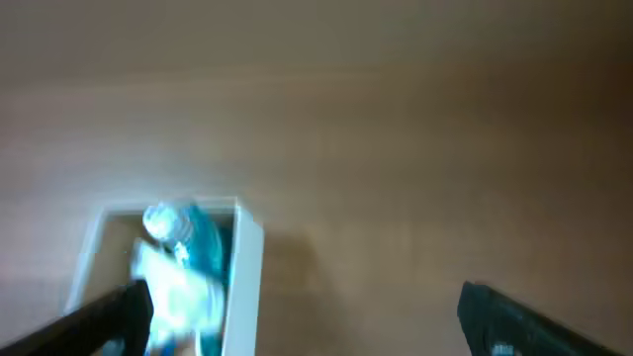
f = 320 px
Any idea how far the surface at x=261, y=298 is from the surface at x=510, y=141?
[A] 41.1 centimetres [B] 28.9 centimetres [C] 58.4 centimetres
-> A
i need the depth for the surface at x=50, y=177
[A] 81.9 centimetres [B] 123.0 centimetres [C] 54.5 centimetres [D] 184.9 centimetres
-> C
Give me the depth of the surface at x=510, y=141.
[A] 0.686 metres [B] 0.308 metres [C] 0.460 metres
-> C
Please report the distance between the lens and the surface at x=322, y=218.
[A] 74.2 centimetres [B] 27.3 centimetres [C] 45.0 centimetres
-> C
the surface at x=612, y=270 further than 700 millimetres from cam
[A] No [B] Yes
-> A
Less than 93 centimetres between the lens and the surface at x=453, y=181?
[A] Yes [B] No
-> A
